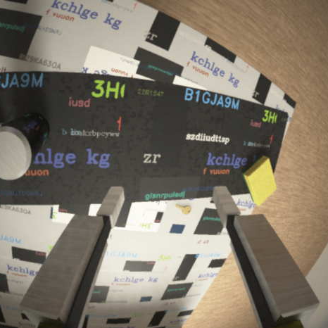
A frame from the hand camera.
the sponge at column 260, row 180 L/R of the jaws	right
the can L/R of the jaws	left
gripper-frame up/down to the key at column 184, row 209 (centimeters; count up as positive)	-15.6
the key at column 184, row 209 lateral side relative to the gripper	right
